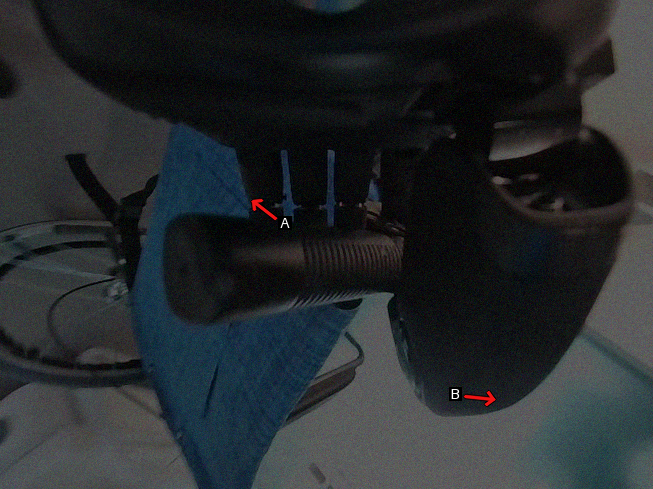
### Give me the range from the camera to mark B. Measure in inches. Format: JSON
{"estimate_in": 2.8}

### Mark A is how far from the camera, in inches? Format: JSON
{"estimate_in": 4.8}

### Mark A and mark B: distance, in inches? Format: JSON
{"estimate_in": 4.0}

